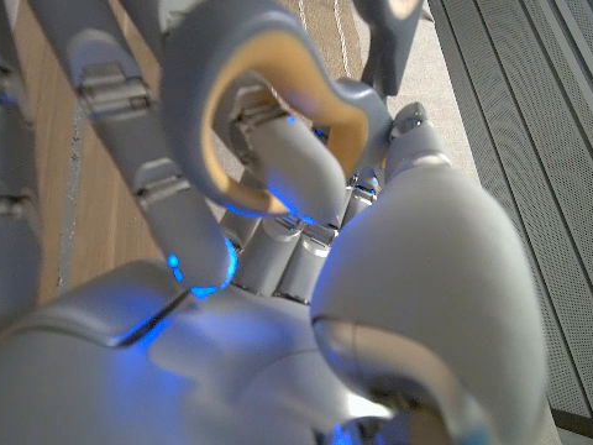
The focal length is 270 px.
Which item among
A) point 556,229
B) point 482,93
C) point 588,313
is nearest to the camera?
point 588,313

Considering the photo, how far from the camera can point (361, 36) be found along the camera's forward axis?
2.791ft

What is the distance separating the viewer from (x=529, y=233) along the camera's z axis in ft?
4.144

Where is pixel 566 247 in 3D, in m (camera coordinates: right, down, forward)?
(1.214, 0.104, 1.090)

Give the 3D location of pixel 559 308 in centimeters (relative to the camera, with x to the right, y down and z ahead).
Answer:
(123.9, 37.4, 113.9)

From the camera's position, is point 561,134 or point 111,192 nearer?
point 111,192

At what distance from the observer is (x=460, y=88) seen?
1630 mm

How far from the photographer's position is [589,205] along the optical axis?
3.260 ft

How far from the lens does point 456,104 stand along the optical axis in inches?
31.71

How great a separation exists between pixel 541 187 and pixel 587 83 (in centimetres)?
41.3

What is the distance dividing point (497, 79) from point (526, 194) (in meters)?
0.609

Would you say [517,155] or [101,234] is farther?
[517,155]

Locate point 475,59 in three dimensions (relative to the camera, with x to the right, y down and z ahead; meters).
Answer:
(1.068, -0.895, 1.544)

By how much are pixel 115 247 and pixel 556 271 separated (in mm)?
1652

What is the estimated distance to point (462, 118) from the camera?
1.619 m

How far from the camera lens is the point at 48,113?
33.5 centimetres

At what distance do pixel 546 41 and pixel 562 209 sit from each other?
711mm

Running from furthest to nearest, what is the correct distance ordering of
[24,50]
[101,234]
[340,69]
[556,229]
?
[556,229], [340,69], [101,234], [24,50]

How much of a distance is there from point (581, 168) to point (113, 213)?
158.5 cm

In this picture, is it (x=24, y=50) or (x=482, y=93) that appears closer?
(x=24, y=50)

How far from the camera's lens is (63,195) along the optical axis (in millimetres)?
344

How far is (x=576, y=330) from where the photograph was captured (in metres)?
1.069

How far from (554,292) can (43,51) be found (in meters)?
1.774
